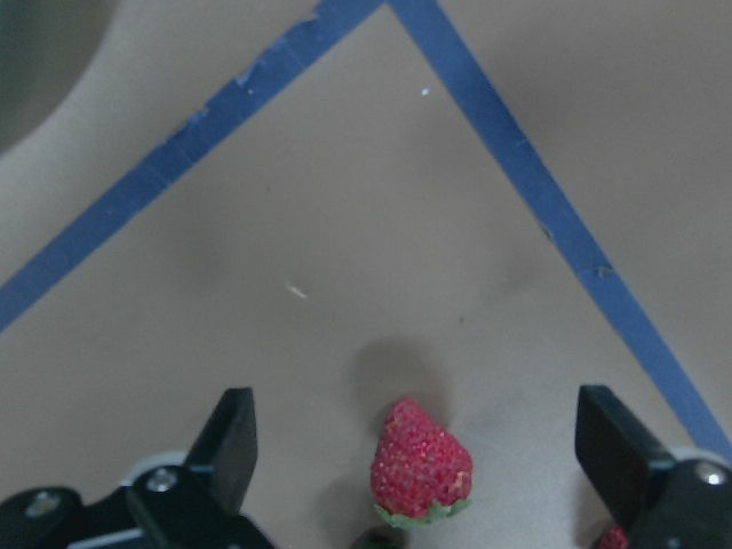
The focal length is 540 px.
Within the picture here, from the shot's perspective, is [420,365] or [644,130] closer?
[644,130]

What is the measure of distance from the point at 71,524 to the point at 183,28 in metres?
0.112

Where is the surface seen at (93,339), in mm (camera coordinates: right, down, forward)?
(-87, 20, 165)

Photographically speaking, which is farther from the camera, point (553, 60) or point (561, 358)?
point (561, 358)

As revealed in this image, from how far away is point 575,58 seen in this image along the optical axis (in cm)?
13.5

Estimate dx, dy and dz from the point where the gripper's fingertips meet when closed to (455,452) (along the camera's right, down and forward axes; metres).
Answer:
(0.013, 0.015, 0.001)

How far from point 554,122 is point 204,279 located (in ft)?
0.352

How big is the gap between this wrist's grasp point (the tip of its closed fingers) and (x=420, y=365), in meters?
0.014

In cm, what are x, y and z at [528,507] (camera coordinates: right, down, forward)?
(5.5, 8.3, 19.1)

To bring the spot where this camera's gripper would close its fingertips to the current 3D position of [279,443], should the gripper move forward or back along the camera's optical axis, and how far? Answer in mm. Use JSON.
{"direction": "forward", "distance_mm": 21}

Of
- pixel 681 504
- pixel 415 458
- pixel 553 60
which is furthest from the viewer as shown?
pixel 415 458

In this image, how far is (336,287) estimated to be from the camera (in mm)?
158

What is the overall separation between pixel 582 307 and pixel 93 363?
153 mm

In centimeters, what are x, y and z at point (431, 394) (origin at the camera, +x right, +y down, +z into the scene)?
(1.8, 3.9, 17.2)

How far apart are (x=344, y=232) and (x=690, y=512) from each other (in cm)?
10.2

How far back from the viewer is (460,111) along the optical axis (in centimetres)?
14.0

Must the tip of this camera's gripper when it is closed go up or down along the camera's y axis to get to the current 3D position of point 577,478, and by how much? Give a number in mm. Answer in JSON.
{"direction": "down", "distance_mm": 33}

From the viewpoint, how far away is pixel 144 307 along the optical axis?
0.161 metres

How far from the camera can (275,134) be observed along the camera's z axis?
0.142 meters

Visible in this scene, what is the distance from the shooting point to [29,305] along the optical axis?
161 mm

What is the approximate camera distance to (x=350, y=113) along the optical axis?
0.140 m

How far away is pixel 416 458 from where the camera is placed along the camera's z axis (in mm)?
157

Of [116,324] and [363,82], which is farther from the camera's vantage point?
[116,324]

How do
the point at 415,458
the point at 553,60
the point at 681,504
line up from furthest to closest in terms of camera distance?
the point at 415,458, the point at 553,60, the point at 681,504

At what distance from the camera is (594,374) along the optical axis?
0.170m

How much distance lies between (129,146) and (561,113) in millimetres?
115

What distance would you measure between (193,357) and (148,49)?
0.292ft
